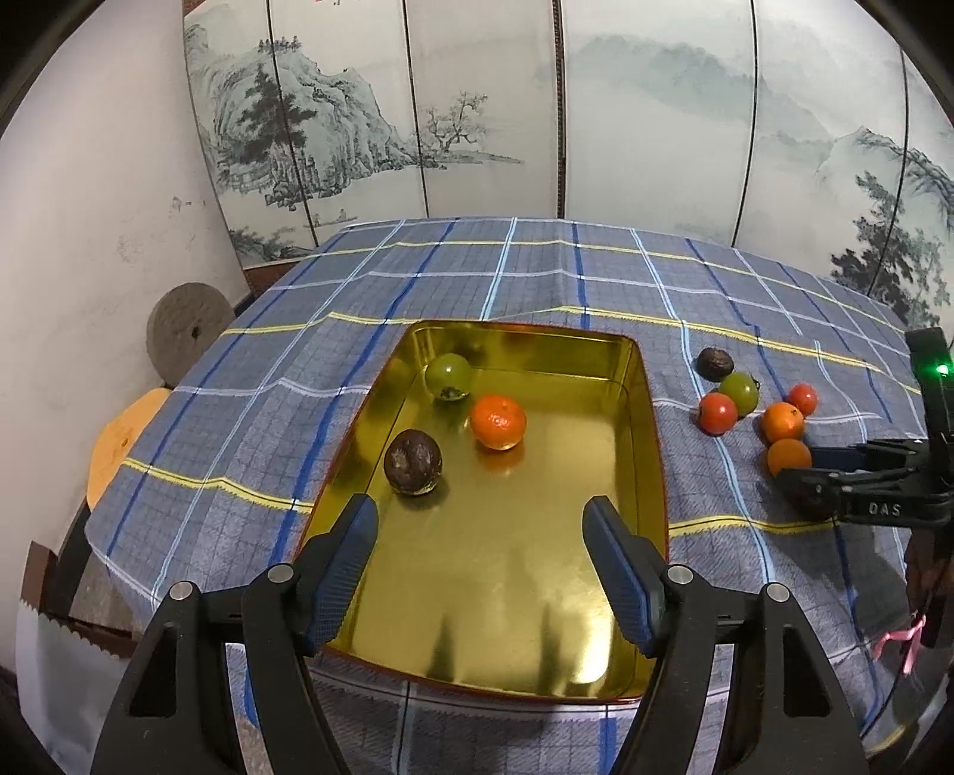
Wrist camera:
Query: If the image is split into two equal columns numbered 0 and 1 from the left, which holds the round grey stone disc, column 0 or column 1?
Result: column 0
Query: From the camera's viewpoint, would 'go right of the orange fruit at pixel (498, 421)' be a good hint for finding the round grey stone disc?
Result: no
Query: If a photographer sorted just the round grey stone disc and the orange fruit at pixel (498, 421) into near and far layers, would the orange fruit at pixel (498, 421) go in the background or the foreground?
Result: the foreground
